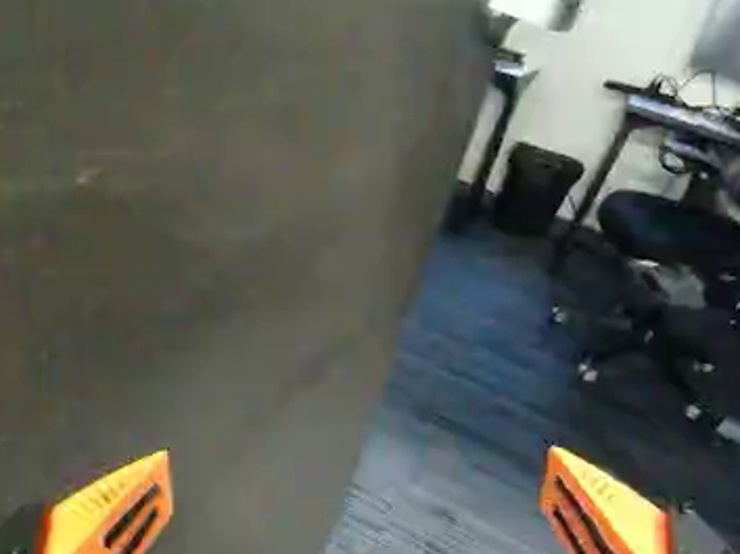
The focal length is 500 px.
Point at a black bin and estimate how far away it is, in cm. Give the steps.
Pixel: (540, 178)
Opposite edges: (504, 183), (562, 203)
Apparent size = √((562 - 504)² + (203 - 183)²) = 61 px
Physical size ≈ 31.2 cm
Distance from the camera = focal length · physical size / apparent size = 500 · 31.2 / 61 = 255.7 cm
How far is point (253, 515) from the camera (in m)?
0.475
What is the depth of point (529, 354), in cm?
181.3
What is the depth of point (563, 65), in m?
2.422
